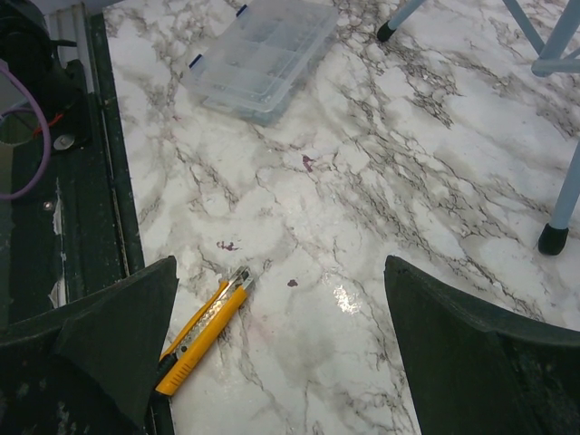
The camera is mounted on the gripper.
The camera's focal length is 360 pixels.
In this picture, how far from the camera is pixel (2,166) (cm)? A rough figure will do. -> 48 centimetres.
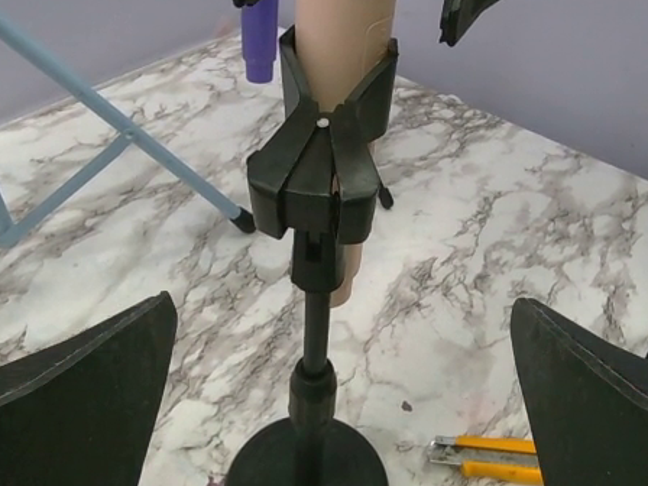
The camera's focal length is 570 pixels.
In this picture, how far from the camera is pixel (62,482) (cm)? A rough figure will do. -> 10 centimetres.
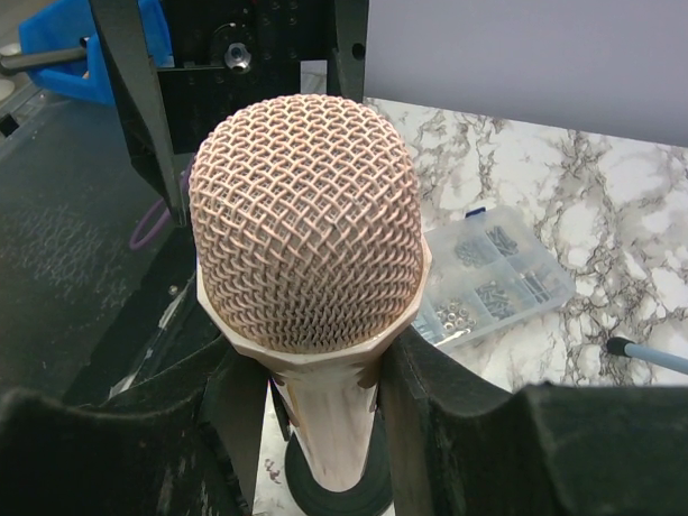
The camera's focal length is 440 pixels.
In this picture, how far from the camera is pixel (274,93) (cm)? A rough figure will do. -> 27 centimetres.
